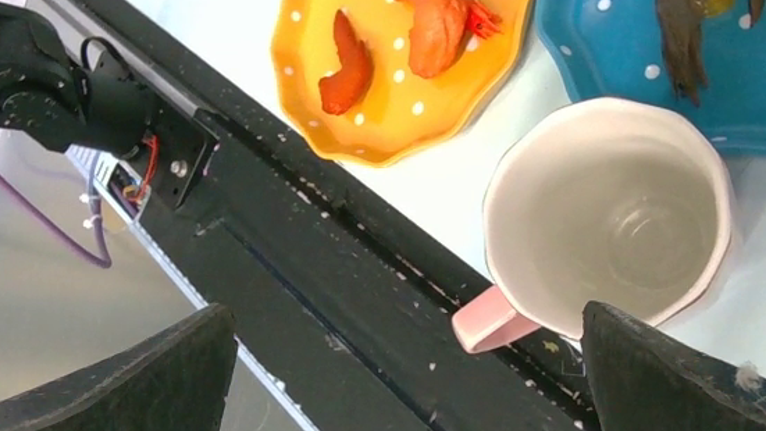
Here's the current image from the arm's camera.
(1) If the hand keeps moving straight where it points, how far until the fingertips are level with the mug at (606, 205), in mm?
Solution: Roughly 109 millimeters.
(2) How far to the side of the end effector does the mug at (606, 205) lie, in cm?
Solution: From here, 9.2 centimeters to the right.
